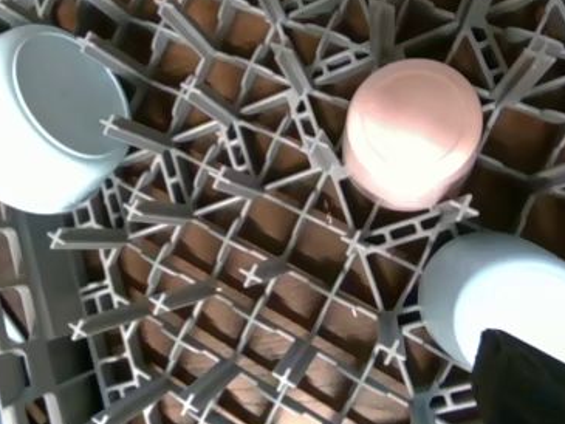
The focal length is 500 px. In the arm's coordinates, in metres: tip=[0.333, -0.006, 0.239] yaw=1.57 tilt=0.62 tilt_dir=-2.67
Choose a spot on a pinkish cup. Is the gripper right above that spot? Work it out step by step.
Pinkish cup: pixel (414, 115)
Going straight down, the gripper lands at: (336, 287)
Gap right in the image ≈ 0.045 m
Gap up in the image ≈ 0.083 m
Image right, in the arm's axes = (cos(yaw), sin(yaw)) = (cos(1.57), sin(1.57)) = (0.001, 1.000)
Image up, in the arm's axes = (-sin(yaw), cos(yaw)) = (-1.000, 0.001)
Move = gap right × image right + gap up × image up = 0.045 × (0.001, 1.000) + 0.083 × (-1.000, 0.001) = (-0.083, 0.045) m
Goal = tip + move = (0.333, -0.006) + (-0.083, 0.045) = (0.250, 0.039) m
Distance to move = √((-0.083)² + 0.045²) = 0.094 m
Lined up (within 0.02 m)? 0.094 ≥ 0.02, so no
